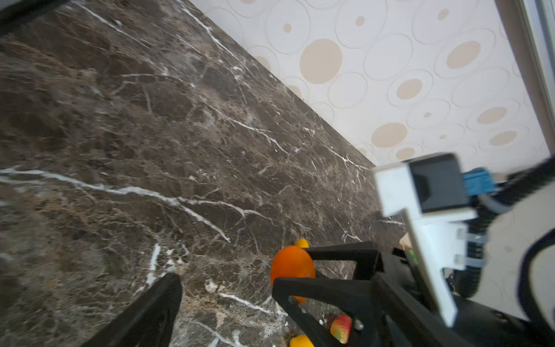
With a tolerance of 2.6 cm, is the gripper pointed at the orange at (x=291, y=264)? Reply YES or NO. NO.
